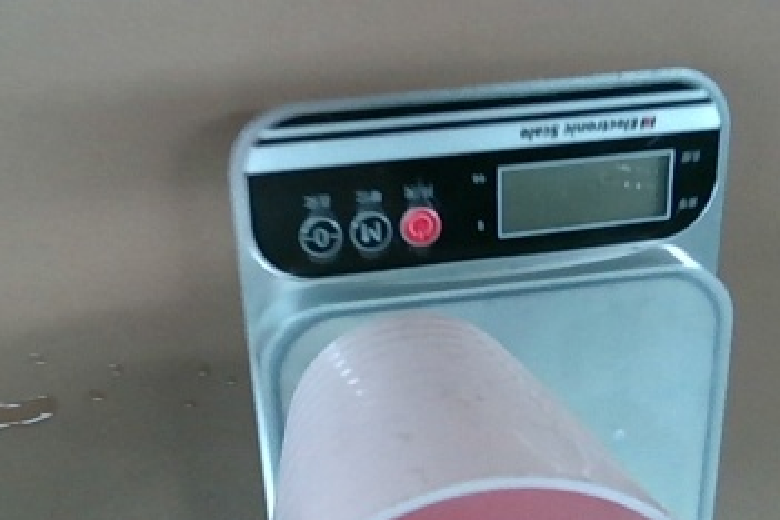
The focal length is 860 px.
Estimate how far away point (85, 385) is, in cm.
27.6
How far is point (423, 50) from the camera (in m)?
0.256
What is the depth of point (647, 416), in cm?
26.6
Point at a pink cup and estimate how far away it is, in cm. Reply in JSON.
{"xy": [465, 518], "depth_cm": 20.5}
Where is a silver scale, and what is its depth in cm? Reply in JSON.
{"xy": [545, 212], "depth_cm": 25.6}
